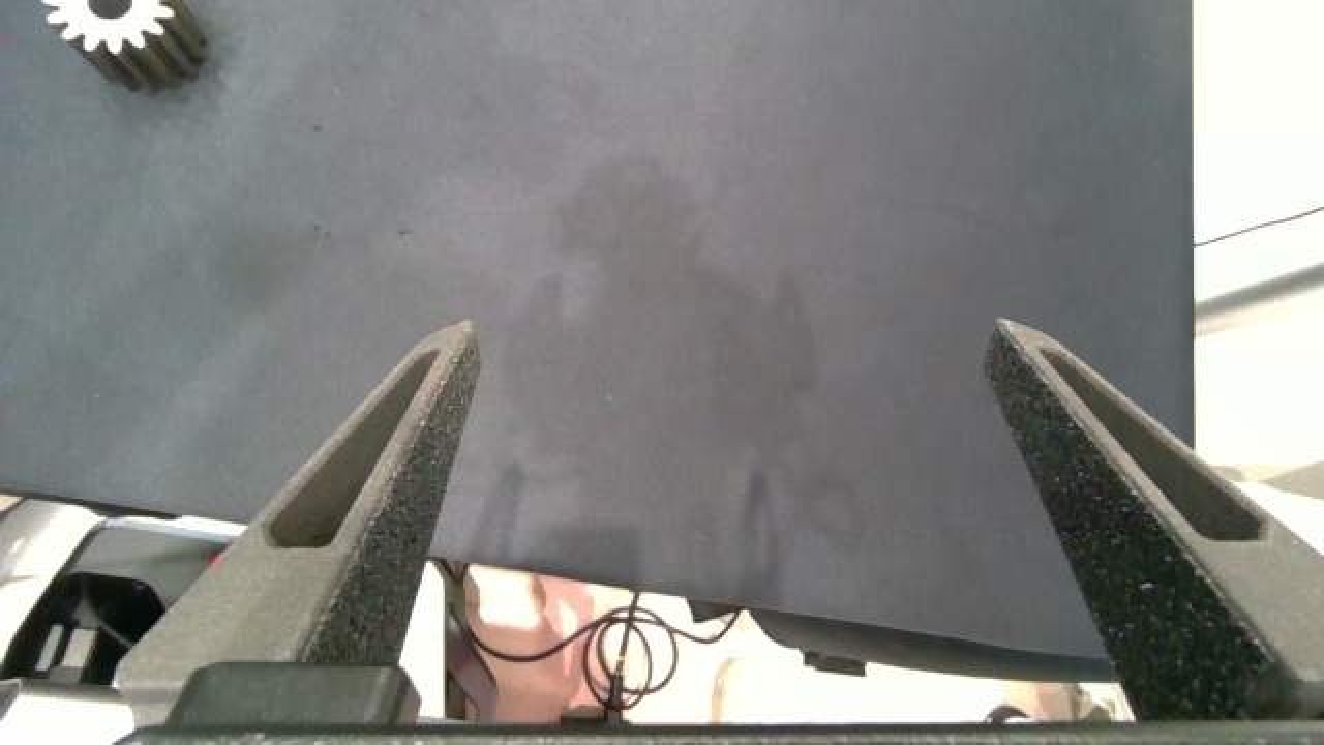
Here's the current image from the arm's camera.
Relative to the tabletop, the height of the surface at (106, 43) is 0.9 in.
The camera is 11.0 in above the tabletop.
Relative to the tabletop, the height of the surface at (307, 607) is 7.9 in.
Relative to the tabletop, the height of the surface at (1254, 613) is 8.6 in.
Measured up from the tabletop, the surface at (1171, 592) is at 8.3 in.
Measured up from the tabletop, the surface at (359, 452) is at 7.1 in.
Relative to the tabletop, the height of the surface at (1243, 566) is 8.5 in.
